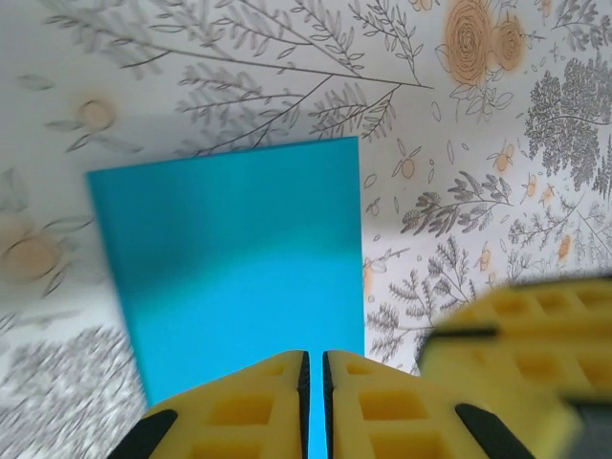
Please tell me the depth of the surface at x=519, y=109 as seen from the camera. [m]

About 0.234 metres from the camera.

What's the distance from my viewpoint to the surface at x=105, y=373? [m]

Looks like 0.114 metres.

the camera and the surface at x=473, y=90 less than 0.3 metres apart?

yes

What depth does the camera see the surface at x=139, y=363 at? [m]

Roughly 0.119 metres from the viewpoint.

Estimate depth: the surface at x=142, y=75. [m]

About 0.107 metres.

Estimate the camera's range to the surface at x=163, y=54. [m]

Its depth is about 0.109 metres.

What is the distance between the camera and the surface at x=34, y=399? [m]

It's 0.104 metres away.

